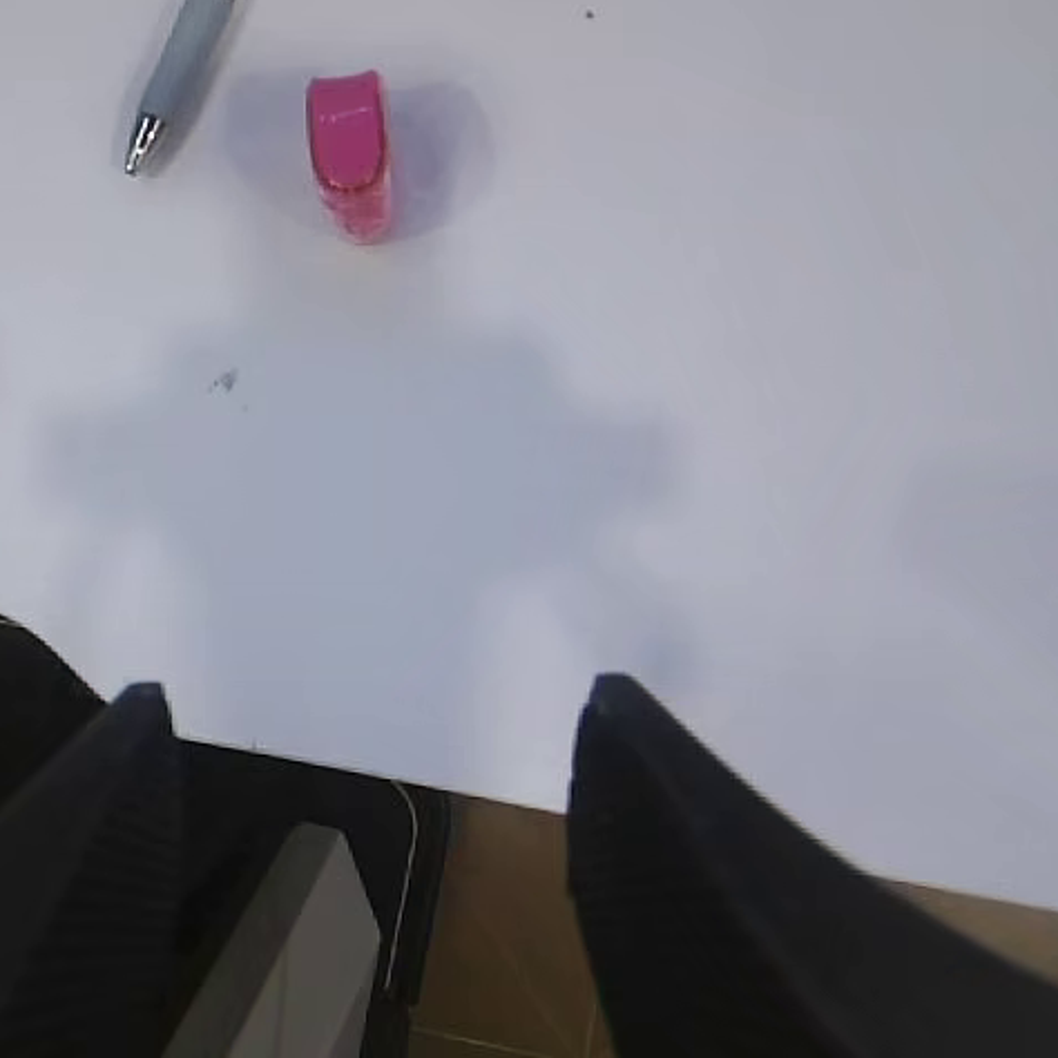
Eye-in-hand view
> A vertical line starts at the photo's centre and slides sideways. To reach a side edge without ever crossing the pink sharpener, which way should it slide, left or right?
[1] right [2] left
[1]
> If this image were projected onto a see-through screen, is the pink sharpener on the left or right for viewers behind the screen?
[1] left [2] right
[2]
